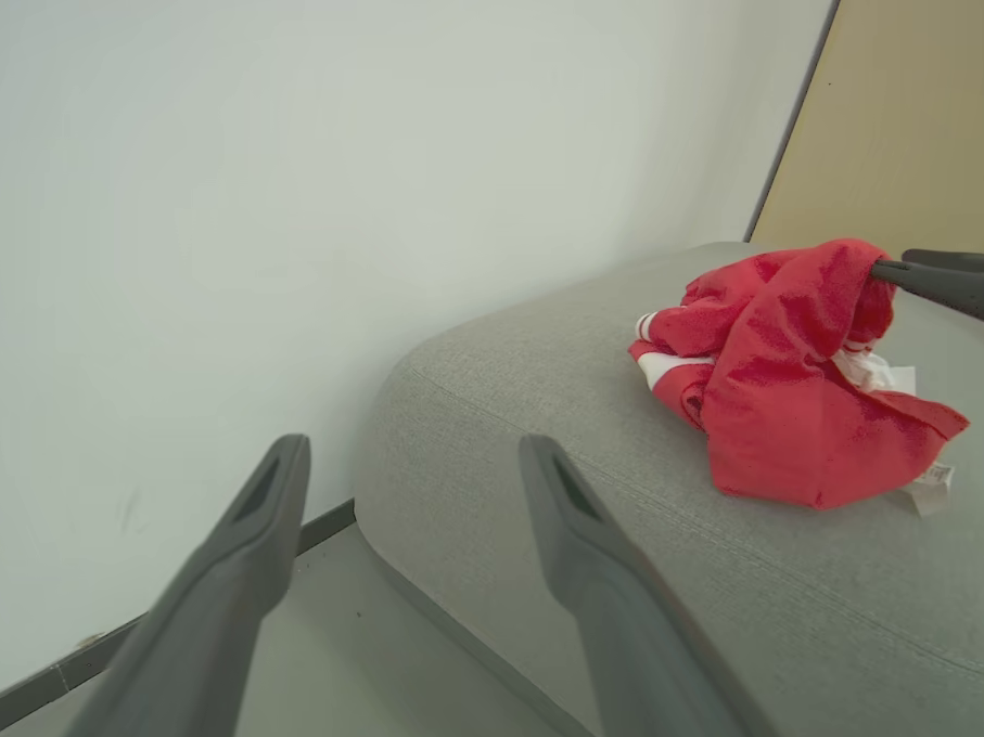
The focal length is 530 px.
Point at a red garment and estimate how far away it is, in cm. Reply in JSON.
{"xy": [819, 442], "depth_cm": 32.0}
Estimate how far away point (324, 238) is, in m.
0.510
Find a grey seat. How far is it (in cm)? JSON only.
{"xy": [872, 608], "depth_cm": 29.3}
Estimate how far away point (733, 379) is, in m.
0.344
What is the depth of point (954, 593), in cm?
29.0
